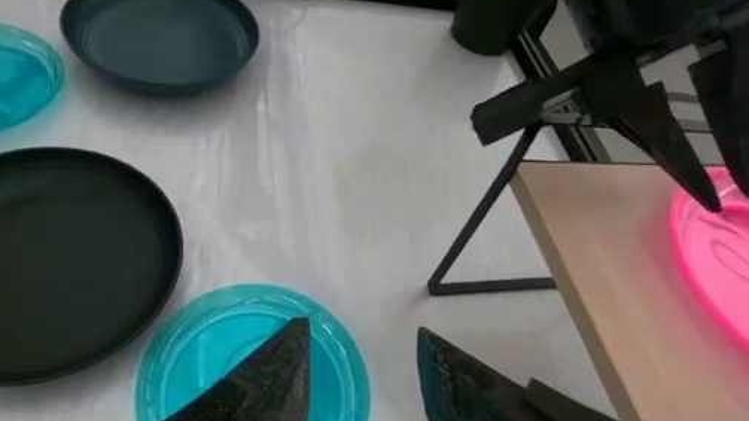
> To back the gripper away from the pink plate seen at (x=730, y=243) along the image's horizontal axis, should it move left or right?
Left.
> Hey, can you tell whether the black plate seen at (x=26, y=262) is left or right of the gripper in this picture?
Left.
